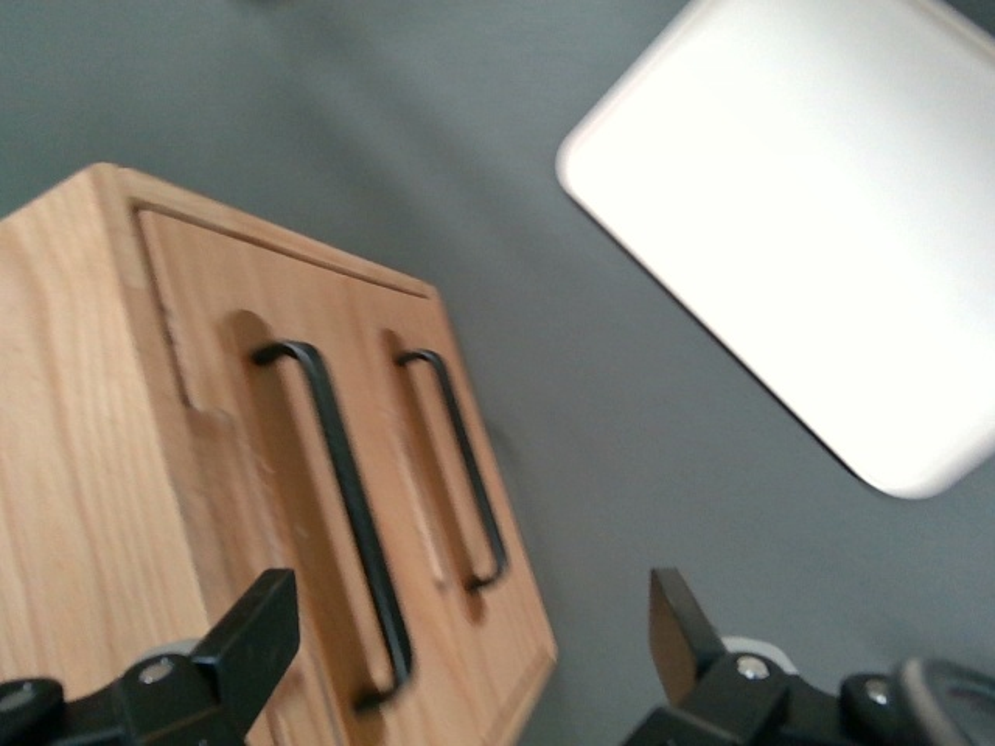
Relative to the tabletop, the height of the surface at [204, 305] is 0.29 m.
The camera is 0.49 m above the tabletop.
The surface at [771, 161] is 0.00 m above the tabletop.
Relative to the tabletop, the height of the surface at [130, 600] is 0.33 m.
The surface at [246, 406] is 0.29 m above the tabletop.
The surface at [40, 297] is 0.33 m above the tabletop.
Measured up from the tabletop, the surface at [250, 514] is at 0.30 m.
